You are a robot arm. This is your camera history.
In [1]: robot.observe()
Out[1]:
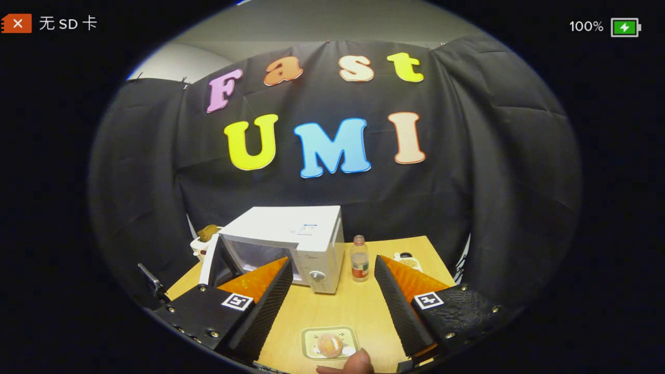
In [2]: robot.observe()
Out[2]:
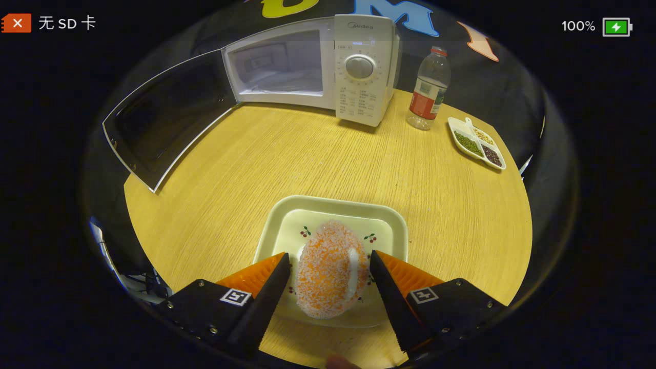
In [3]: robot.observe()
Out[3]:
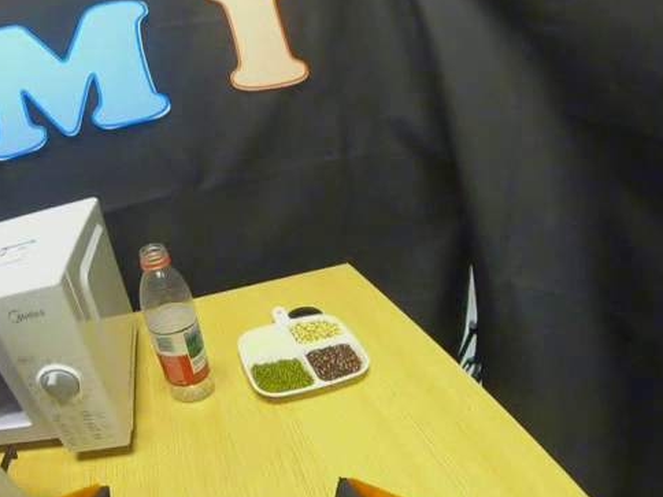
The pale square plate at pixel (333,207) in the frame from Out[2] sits 182 mm from the camera.
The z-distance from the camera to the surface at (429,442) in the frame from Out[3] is 411 mm.
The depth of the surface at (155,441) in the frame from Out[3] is 420 mm.
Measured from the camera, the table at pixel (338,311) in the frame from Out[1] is 364 mm away.
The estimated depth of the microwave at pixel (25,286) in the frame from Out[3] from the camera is 301 mm.
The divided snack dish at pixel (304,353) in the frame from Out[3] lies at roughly 552 mm from the camera.
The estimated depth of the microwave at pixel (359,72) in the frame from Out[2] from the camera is 173 mm.
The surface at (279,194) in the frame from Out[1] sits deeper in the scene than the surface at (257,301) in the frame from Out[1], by 718 mm.
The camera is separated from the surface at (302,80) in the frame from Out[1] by 658 mm.
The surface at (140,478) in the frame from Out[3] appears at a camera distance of 364 mm.
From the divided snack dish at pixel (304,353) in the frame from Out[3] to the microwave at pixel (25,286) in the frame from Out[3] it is 357 mm.
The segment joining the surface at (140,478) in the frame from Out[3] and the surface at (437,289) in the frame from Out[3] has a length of 757 mm.
